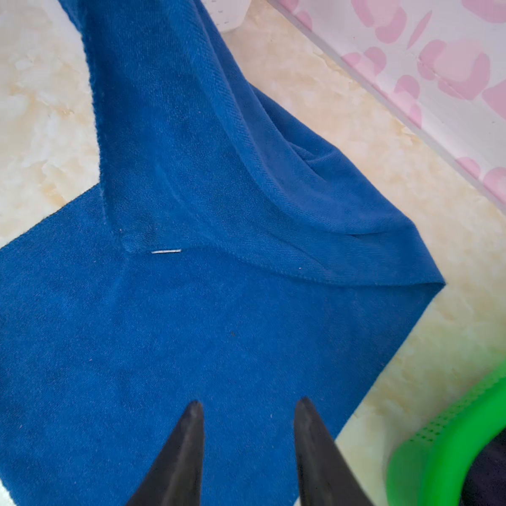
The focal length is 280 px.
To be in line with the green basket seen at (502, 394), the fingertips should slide 5 inches to the right.
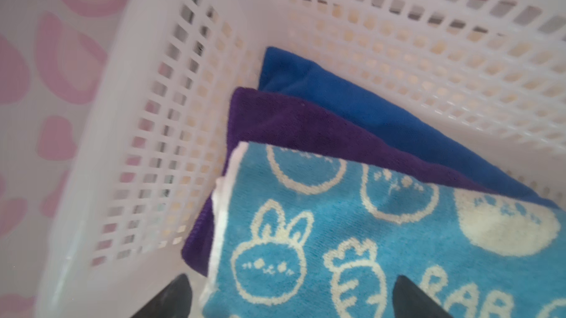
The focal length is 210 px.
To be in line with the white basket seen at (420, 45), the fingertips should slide 3 inches to the right.
